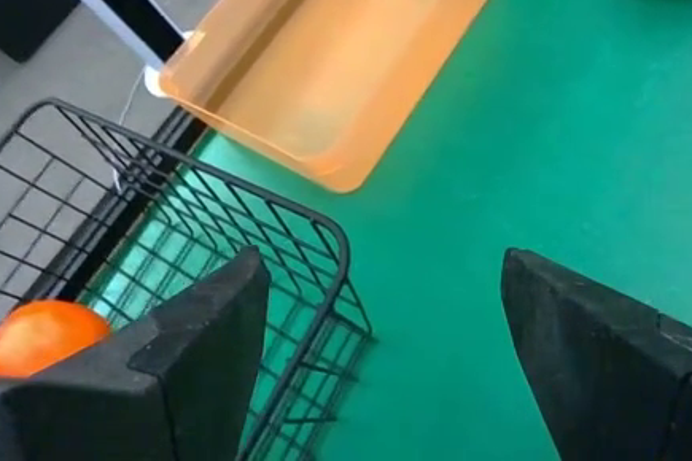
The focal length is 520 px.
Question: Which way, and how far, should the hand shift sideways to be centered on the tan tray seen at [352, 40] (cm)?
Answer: Left: 0.1 cm

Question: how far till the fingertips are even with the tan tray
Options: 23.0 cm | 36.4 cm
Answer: 36.4 cm

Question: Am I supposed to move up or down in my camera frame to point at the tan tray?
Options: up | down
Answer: up

